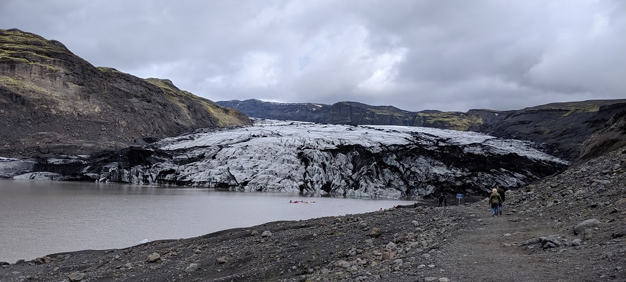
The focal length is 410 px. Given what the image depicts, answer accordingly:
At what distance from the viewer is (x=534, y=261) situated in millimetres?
6602

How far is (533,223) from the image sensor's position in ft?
33.1

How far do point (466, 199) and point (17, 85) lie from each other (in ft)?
275

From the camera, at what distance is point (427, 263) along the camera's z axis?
7.20 metres

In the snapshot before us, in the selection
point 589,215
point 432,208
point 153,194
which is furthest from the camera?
point 153,194

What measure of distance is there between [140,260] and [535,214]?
11.3m

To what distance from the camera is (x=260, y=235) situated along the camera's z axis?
46.5ft

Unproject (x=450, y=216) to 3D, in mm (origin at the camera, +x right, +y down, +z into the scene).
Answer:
(4400, 2406, 13156)

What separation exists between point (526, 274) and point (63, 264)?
13.0m

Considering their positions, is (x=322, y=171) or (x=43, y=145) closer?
(x=322, y=171)

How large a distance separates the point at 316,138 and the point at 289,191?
1412 centimetres

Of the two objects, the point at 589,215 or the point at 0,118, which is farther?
the point at 0,118

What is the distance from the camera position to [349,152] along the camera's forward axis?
202 feet

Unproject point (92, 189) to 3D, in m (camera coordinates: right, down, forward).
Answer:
(-25.52, 5.63, 47.47)

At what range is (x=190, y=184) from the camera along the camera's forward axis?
6009 cm

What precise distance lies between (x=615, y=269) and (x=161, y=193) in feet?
147

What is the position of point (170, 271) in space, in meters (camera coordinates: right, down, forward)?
(-3.62, 3.33, 10.46)

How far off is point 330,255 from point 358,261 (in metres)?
1.30

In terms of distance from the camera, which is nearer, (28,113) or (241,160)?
(241,160)

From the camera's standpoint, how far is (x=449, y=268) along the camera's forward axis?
674cm

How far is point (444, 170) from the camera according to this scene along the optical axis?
57.2 meters

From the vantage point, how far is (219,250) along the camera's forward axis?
1233 cm

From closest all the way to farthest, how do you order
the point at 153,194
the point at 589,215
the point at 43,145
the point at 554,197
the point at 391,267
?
the point at 391,267, the point at 589,215, the point at 554,197, the point at 153,194, the point at 43,145
